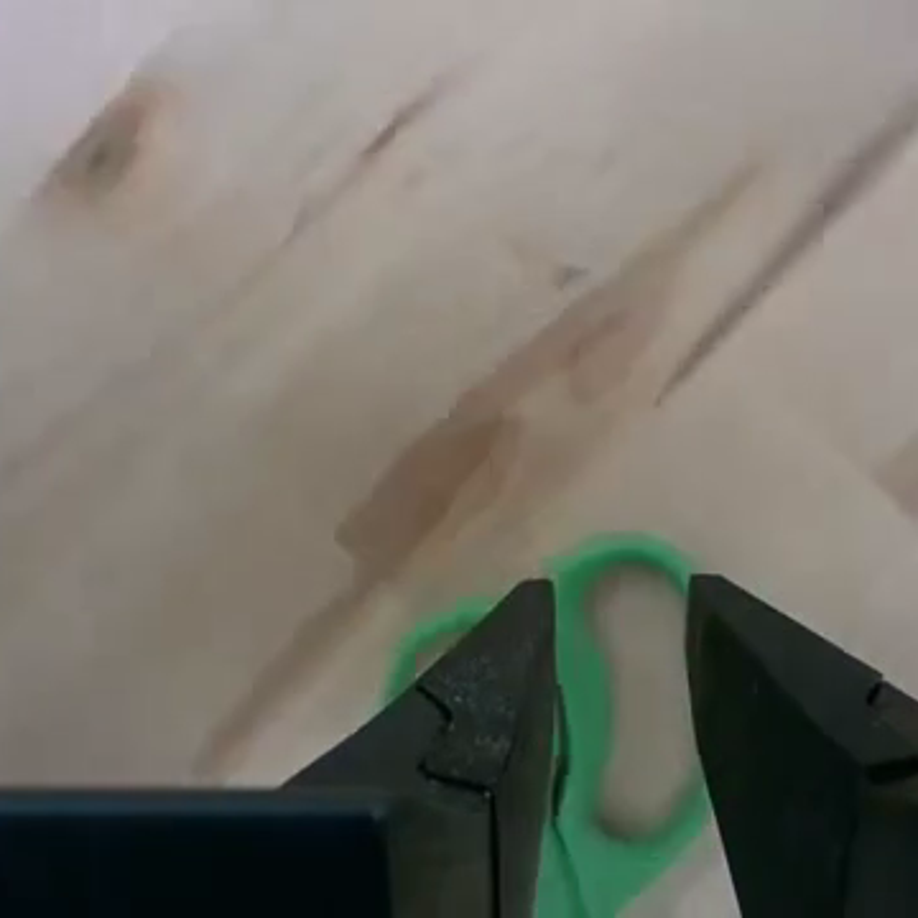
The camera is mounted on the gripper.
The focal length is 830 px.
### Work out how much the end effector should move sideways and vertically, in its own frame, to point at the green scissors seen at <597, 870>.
Left by 0.1 centimeters, down by 5.6 centimeters

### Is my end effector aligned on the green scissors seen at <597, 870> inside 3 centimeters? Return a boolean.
False

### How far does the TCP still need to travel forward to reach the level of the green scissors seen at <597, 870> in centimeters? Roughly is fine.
1 centimeter

